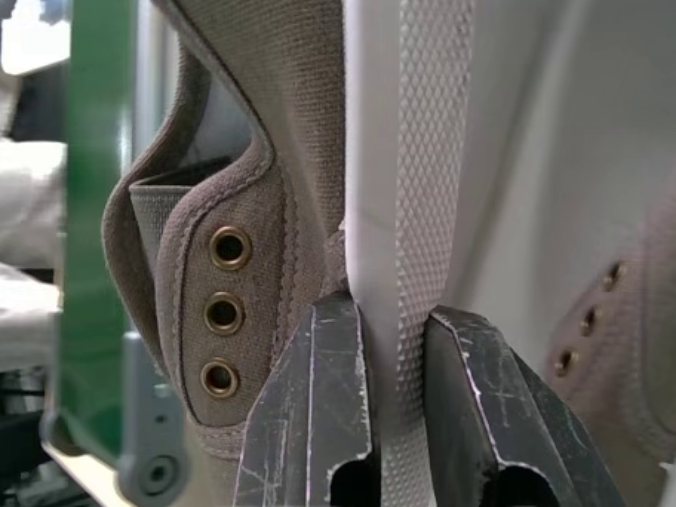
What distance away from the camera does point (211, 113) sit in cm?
12.7

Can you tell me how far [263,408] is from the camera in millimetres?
67

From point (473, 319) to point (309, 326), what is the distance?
0.082ft

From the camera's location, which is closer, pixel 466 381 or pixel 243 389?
pixel 466 381

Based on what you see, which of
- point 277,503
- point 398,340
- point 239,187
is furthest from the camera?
point 239,187

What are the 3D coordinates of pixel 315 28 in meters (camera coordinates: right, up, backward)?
(-0.003, 0.034, -0.091)

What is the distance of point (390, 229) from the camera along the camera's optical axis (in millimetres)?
83

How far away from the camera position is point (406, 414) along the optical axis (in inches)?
3.62

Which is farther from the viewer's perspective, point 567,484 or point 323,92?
point 323,92

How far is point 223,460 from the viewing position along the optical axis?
0.442 ft

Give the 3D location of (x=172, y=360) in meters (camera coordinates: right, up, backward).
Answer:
(-0.037, -0.024, -0.130)

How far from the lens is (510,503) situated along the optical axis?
0.063 m

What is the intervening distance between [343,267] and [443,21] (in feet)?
0.128

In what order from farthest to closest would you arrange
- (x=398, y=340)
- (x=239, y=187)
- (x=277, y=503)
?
(x=239, y=187)
(x=398, y=340)
(x=277, y=503)

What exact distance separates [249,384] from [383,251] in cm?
5.7

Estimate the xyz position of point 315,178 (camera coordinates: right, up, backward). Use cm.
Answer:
(-0.4, 1.3, -10.2)

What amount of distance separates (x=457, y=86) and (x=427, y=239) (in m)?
0.022

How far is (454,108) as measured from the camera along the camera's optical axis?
0.271 feet

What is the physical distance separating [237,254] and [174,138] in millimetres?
34

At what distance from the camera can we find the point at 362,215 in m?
0.084

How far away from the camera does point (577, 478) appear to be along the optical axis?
0.061 meters

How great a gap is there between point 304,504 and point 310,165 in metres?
0.061

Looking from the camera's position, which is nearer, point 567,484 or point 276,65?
point 567,484
